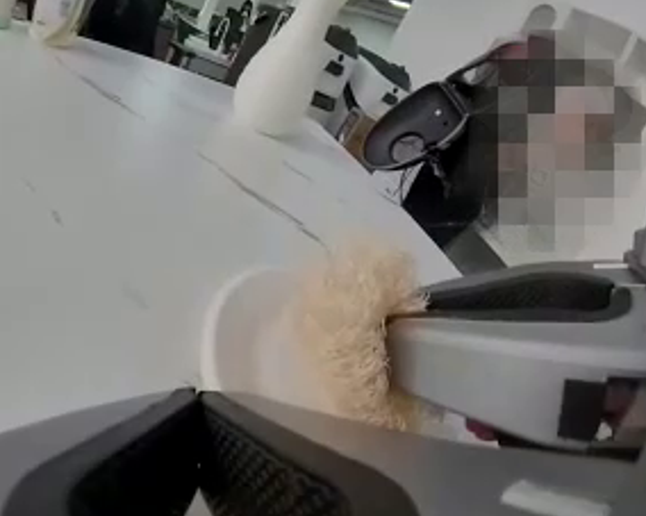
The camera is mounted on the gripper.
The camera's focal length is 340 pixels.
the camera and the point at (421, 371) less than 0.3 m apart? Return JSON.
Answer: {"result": true}
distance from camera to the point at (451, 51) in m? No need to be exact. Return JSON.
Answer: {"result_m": 2.47}
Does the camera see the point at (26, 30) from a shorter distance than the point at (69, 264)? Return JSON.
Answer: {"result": false}
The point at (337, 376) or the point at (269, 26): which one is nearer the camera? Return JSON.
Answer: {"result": "point at (337, 376)"}
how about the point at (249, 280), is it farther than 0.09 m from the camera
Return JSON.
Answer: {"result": true}
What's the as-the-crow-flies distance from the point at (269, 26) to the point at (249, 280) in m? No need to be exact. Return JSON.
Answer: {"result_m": 2.38}
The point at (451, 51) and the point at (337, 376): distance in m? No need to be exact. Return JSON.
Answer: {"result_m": 3.01}
